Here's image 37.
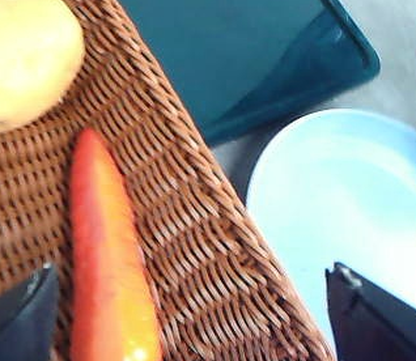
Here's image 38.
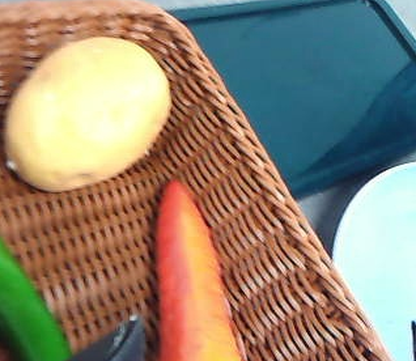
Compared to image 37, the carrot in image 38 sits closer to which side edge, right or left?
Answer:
right
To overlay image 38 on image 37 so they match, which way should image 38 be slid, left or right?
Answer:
left
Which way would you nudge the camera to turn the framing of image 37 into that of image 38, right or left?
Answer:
left
